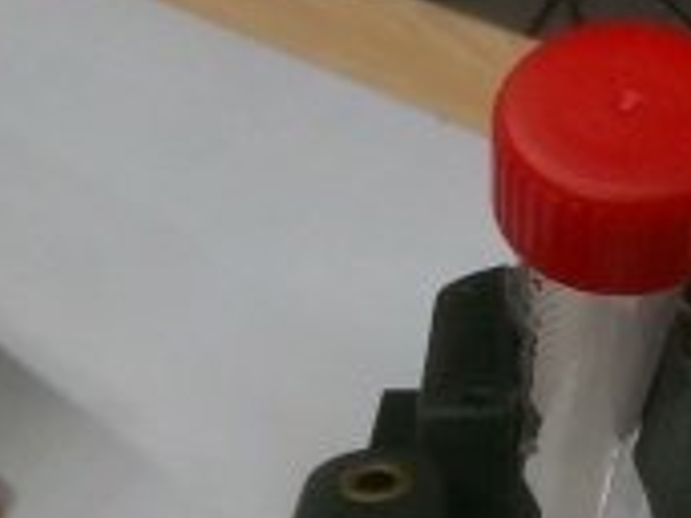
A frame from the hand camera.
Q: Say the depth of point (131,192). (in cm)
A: around 36.2 centimeters
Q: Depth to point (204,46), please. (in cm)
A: around 42.7 centimeters
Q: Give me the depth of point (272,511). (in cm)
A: around 25.7 centimeters
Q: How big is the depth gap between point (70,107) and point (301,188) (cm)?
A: around 5.5 centimeters
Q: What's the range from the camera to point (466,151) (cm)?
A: around 35.5 centimeters
